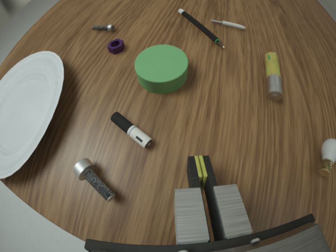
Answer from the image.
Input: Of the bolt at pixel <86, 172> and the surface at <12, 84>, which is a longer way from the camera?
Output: Measured from the camera, the farther of the bolt at pixel <86, 172> and the surface at <12, 84> is the surface at <12, 84>.
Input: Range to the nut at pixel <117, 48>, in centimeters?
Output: The nut at pixel <117, 48> appears at a camera distance of 18.7cm.
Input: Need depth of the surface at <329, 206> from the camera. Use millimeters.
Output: From the lens, the surface at <329, 206> is about 109mm away.
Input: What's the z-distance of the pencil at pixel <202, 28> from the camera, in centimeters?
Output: The distance from the camera to the pencil at pixel <202, 28> is 20.1cm.
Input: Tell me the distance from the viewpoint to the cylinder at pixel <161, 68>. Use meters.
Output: The camera is separated from the cylinder at pixel <161, 68> by 0.155m.
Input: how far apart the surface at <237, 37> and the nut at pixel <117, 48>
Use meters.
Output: The distance of the surface at <237, 37> from the nut at pixel <117, 48> is about 0.166m.
